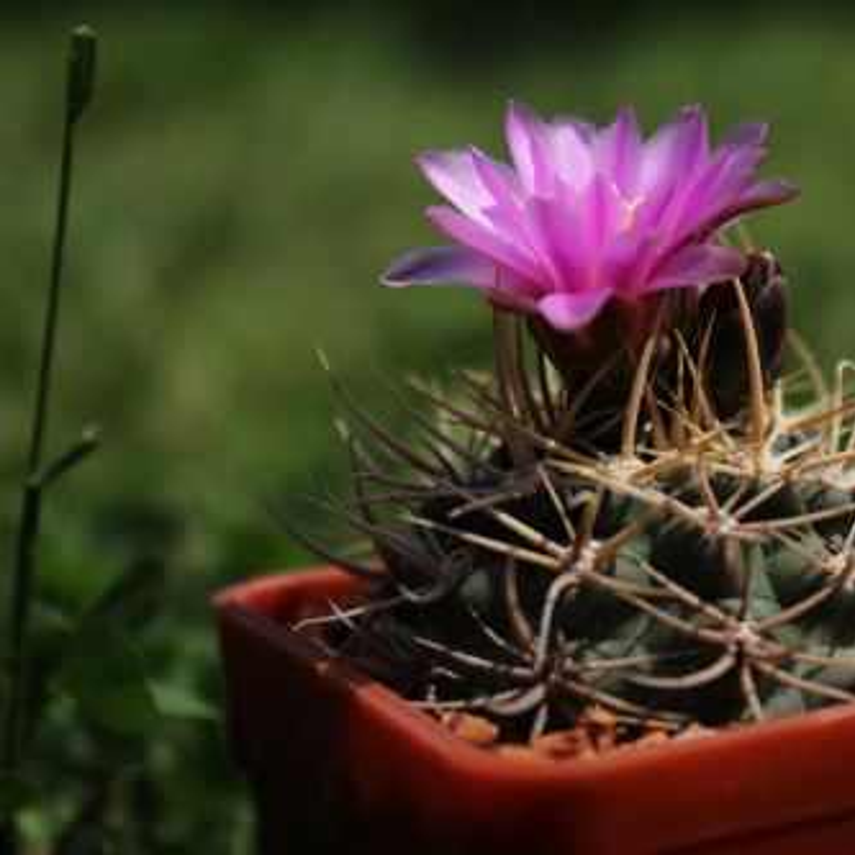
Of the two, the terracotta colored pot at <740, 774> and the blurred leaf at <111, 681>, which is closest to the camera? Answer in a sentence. It looks like the terracotta colored pot is nearer.
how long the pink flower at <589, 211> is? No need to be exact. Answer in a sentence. It comes to about 0.04 metres.
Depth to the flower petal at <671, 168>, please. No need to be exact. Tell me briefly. Roughly 0.25 metres from the viewpoint.
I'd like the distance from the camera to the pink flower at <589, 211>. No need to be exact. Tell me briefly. Looks like 0.25 metres.
